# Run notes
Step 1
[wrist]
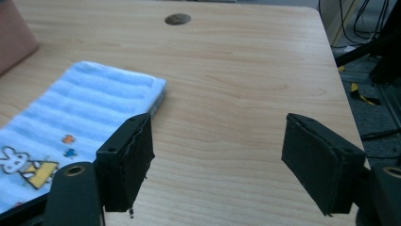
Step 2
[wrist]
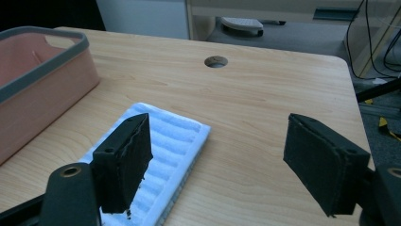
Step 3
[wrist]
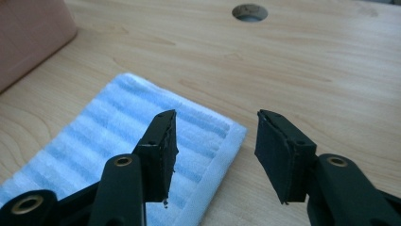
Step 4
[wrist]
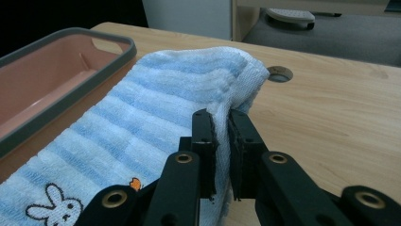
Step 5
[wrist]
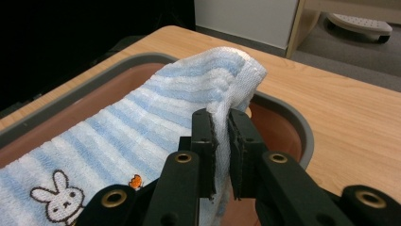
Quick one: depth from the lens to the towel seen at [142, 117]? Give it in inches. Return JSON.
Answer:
{"answer_in": 5.8}
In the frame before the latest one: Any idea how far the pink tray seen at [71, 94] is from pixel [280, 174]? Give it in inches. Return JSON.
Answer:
{"answer_in": 9.8}
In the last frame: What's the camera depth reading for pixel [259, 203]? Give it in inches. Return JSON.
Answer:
{"answer_in": 2.8}
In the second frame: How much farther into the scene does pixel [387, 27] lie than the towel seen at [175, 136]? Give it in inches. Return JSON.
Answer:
{"answer_in": 32.1}
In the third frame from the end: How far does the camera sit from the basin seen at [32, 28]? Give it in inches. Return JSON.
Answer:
{"answer_in": 8.5}
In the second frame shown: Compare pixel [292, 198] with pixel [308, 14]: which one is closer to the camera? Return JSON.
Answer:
{"answer": "pixel [292, 198]"}
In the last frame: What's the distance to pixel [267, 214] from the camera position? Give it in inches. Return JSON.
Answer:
{"answer_in": 2.6}
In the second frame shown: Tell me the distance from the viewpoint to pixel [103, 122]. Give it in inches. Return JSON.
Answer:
{"answer_in": 12.5}
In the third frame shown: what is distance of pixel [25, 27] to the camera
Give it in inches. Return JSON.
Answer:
{"answer_in": 8.3}
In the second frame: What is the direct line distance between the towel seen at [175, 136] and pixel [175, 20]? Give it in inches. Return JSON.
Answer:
{"answer_in": 55.0}
